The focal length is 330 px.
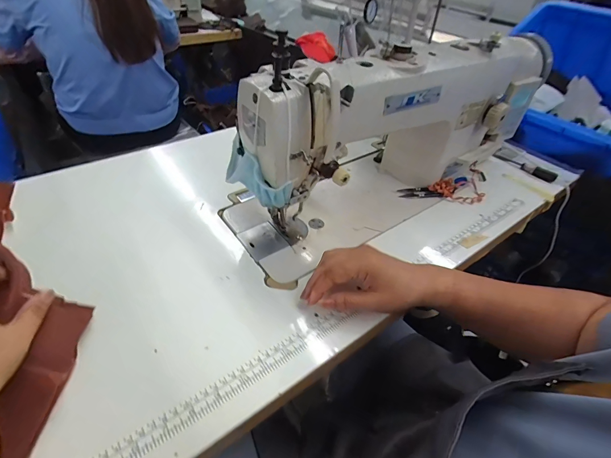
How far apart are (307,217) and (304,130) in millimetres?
188

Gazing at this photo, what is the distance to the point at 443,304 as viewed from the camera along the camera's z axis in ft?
1.180

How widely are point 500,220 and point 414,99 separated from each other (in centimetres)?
26.3

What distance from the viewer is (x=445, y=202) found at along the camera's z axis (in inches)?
22.13

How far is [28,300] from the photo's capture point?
334mm

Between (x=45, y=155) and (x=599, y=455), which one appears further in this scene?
(x=45, y=155)

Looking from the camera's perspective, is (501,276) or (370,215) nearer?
(370,215)

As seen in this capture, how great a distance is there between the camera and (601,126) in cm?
67.1

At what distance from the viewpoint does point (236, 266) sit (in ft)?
1.426

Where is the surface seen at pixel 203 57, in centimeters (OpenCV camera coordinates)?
(-49.1, -82.9, 157.8)

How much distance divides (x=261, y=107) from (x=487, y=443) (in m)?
0.340

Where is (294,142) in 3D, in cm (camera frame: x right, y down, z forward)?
(-1.1, -9.2, 34.7)

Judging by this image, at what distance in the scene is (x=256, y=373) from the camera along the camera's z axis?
0.336 metres

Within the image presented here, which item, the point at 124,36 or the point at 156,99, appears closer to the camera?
the point at 124,36

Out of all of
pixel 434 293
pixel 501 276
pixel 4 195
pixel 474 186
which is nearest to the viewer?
pixel 434 293

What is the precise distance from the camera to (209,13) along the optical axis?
1.473 metres

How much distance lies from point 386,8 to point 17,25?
3.369ft

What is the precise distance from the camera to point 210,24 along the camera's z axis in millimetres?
1449

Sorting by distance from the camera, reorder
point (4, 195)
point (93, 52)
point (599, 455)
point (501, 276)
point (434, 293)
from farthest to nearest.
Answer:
point (501, 276) → point (93, 52) → point (4, 195) → point (434, 293) → point (599, 455)

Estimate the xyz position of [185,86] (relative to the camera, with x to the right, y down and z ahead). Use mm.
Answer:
(-612, -728, 1662)

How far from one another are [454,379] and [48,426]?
500 millimetres

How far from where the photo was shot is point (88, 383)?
31.5 cm

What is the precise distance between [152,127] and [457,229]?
995 mm
